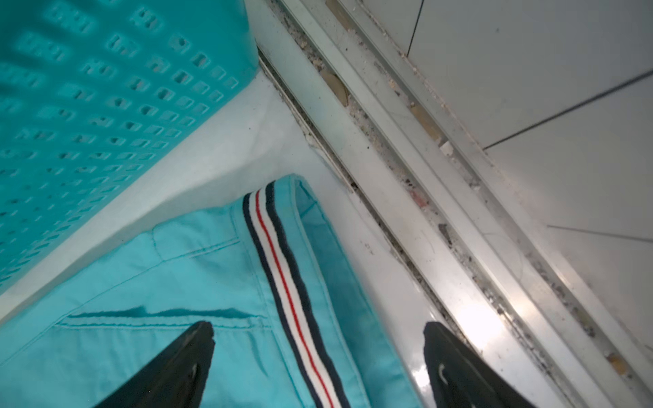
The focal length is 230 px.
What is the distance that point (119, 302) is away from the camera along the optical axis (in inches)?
5.74

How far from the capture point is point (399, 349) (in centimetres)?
12.1

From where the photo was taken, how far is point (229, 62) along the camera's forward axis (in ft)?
0.365

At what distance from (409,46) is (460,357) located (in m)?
0.168

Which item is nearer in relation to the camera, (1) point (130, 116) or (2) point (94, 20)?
(2) point (94, 20)

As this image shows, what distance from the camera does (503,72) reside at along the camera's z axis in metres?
0.108

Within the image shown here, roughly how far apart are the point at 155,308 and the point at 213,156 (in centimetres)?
9.5

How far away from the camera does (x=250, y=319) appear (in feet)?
0.404

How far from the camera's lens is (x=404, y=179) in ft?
0.469

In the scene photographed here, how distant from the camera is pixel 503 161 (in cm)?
14.1

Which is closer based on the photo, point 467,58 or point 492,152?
point 467,58

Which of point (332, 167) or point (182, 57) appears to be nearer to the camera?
point (182, 57)

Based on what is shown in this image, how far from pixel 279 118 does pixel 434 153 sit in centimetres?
10.6

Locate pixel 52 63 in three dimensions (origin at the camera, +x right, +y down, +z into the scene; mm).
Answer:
(-77, -37, 65)

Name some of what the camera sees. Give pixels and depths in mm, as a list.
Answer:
- striped waistband (282, 268): 110 mm

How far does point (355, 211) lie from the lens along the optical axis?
12.6 centimetres

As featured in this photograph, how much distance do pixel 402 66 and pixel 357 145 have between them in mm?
72

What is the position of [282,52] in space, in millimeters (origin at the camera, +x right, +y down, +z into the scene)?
(-26, -97, 156)
